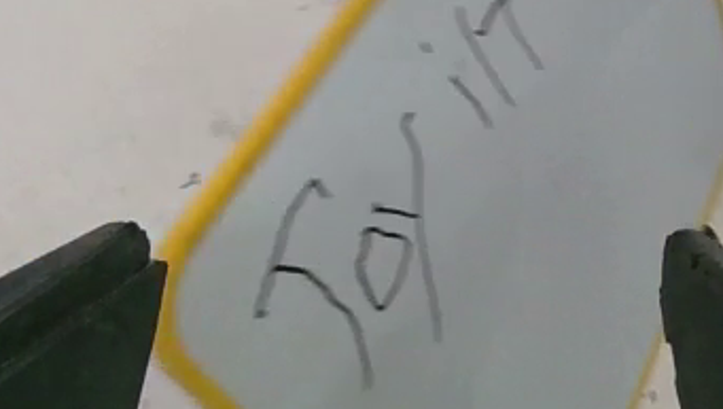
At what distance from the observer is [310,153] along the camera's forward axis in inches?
10.08

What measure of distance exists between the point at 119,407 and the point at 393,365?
0.541 feet

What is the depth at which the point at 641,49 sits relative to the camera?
1.352 feet

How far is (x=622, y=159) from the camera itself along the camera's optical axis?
1.339ft

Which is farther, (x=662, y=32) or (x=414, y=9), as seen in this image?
(x=662, y=32)

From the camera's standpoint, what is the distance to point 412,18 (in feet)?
0.933

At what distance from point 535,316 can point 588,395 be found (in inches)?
2.72

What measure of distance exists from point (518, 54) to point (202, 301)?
0.160 m

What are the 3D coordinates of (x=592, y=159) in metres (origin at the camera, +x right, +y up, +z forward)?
(0.099, 0.019, 0.386)

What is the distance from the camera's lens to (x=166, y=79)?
21.97 inches

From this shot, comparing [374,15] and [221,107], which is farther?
[221,107]

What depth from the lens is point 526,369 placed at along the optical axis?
0.362 meters

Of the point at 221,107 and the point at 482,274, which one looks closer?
the point at 482,274

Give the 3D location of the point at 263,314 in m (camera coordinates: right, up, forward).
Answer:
(-0.025, -0.029, 0.249)

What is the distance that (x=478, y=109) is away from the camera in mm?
317

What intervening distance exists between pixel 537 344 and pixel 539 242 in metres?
0.041

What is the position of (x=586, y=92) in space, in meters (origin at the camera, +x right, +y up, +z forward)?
(0.094, 0.047, 0.375)

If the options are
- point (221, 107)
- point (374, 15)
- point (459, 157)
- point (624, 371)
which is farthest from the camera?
point (221, 107)

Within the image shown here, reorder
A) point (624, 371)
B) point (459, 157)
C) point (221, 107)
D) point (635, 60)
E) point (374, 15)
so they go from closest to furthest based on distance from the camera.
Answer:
1. point (374, 15)
2. point (459, 157)
3. point (635, 60)
4. point (624, 371)
5. point (221, 107)

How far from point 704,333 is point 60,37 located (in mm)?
518

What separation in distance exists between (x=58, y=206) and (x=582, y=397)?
0.297 m

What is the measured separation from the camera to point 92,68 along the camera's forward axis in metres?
0.561

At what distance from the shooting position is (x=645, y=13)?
411 mm
